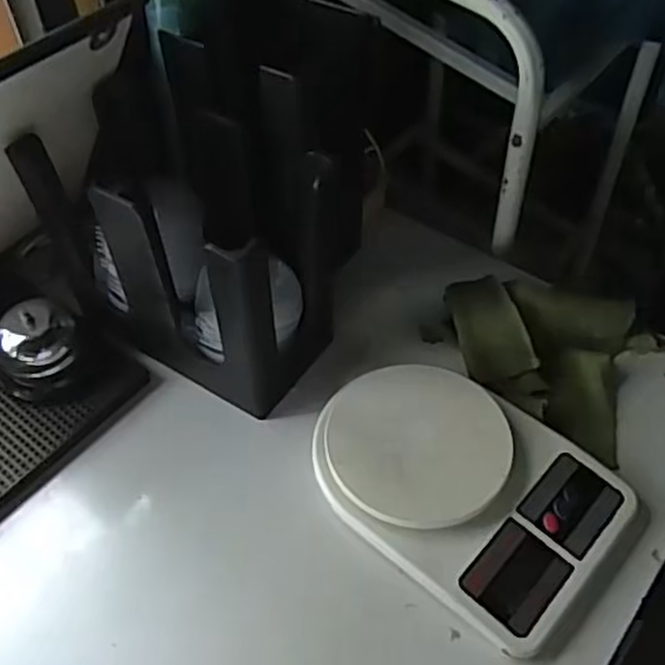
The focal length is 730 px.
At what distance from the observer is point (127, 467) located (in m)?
0.585

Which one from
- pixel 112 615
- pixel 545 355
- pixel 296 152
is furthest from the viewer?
pixel 545 355

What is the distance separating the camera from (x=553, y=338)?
2.072 ft

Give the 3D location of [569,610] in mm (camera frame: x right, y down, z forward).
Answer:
(164, 193, 507)

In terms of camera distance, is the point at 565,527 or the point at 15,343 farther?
the point at 15,343

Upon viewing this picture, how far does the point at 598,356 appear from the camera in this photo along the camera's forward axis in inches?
24.93

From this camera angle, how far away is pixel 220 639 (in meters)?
0.523

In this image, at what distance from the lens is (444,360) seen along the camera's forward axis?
65.9 cm

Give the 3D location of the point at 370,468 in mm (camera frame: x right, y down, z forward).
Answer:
(28, 103, 547)

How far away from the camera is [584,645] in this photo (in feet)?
1.644

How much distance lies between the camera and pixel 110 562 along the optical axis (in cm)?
53.6

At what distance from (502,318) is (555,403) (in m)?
0.086

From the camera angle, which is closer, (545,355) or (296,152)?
(296,152)

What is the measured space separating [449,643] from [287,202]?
14.13 inches

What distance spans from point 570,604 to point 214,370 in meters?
0.324

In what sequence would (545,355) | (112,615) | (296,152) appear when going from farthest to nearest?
(545,355) > (296,152) > (112,615)

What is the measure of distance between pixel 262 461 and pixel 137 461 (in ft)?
0.339

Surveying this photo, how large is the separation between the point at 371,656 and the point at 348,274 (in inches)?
14.84

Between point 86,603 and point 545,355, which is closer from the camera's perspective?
point 86,603

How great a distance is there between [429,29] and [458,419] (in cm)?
38.5

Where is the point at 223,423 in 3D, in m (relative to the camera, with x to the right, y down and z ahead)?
(-0.094, 0.079, 0.616)

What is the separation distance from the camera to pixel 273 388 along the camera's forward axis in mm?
602

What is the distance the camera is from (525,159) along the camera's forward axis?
2.148 feet
